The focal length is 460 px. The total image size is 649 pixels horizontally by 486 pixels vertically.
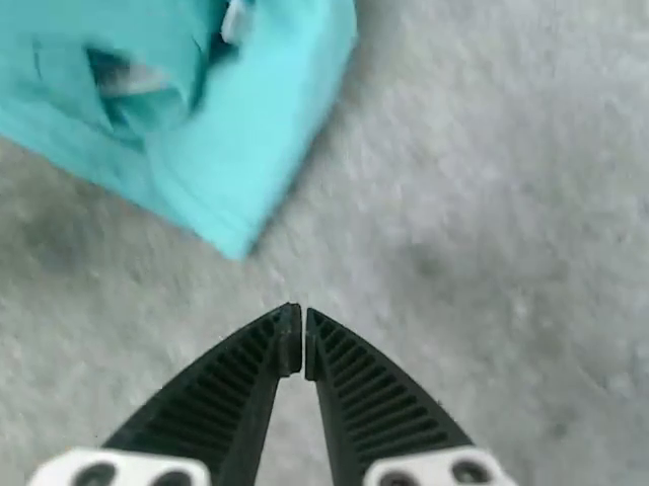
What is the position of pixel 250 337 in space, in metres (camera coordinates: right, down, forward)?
(-0.017, 0.024, 0.111)

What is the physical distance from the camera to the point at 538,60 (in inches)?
7.94

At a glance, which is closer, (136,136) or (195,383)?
(195,383)

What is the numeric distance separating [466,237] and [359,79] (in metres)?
0.087

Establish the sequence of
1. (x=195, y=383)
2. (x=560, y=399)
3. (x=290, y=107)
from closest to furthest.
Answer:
(x=195, y=383) → (x=290, y=107) → (x=560, y=399)

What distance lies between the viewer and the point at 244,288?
211 mm

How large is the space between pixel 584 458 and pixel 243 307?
196mm

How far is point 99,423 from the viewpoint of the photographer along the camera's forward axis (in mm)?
216

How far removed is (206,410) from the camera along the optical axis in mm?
88

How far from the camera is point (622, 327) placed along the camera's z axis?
230 millimetres

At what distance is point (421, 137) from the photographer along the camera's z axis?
205 millimetres

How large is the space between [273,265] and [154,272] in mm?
53

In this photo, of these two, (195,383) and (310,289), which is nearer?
(195,383)

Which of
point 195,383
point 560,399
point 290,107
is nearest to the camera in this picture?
point 195,383

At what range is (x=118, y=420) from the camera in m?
0.217

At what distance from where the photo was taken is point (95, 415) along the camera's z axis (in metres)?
0.215

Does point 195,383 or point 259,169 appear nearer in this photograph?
point 195,383

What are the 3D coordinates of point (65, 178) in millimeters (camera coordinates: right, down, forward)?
(-107, -25, 195)

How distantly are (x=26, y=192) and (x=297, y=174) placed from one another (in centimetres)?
11.4

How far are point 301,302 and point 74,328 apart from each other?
10.2 centimetres

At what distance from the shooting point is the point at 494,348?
224 millimetres

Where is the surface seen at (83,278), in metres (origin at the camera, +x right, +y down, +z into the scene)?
(-0.103, 0.018, 0.203)

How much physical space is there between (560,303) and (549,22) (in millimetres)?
128
